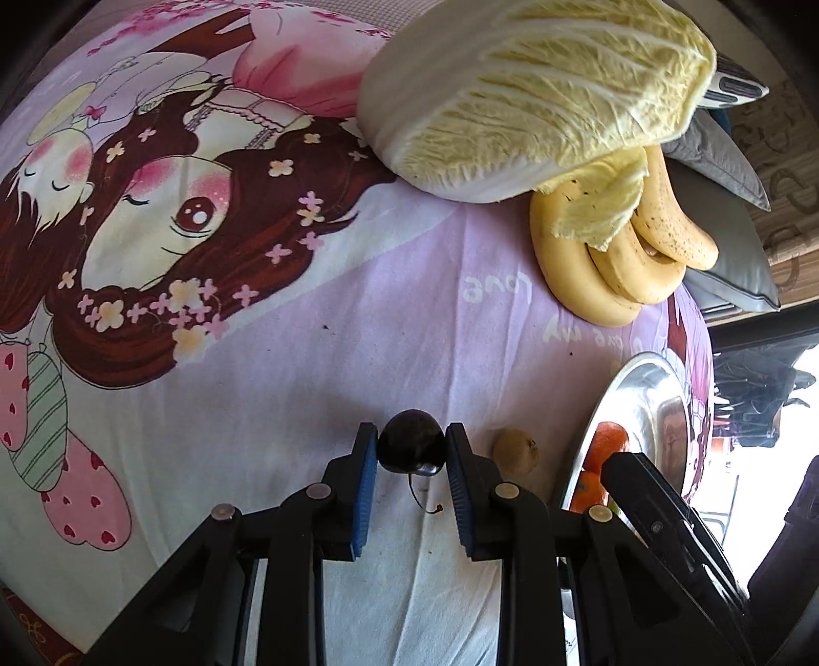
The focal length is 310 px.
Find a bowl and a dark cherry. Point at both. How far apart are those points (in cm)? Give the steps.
Bowl: at (644, 398), depth ≈ 22.6 cm
Dark cherry: at (410, 442), depth ≈ 11.4 cm
Offset across the image ≈ 21.6 cm
Depth offset = 22.6 - 11.4 = 11.2 cm
Total distance = √(offset across the image² + depth offset²) = √(21.6² + 11.2²) = 24.3 cm
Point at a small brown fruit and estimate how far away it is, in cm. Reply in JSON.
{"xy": [516, 454], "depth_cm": 15.0}
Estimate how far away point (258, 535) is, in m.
0.07
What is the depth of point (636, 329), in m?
0.25
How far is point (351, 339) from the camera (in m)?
0.14
